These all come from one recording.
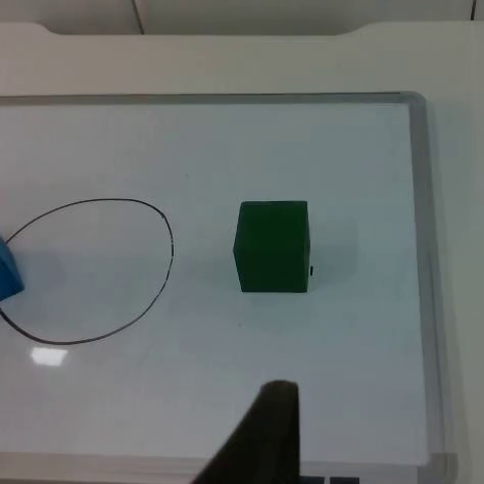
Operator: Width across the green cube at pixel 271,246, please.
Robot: 2.0 inches
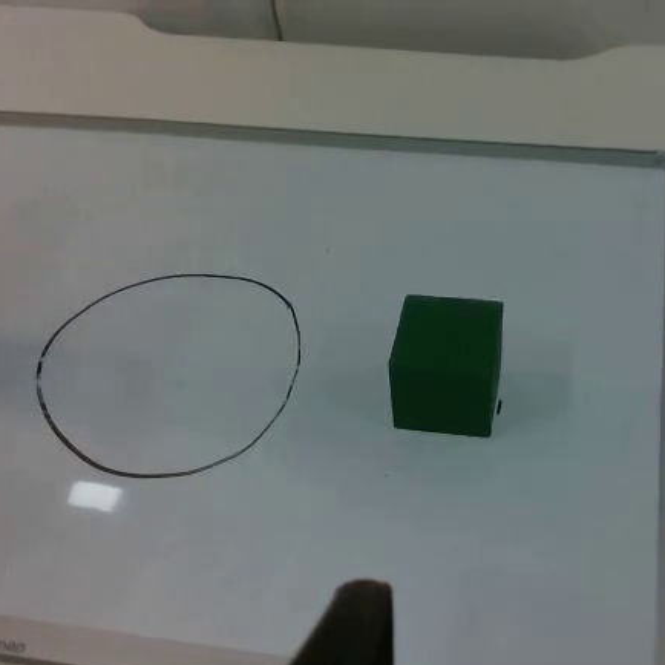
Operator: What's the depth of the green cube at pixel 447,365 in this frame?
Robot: 16.8 inches
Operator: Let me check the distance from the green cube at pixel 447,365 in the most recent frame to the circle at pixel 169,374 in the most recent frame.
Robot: 6.6 inches
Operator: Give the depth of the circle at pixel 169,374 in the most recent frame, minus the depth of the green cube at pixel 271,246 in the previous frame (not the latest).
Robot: 3.2 inches
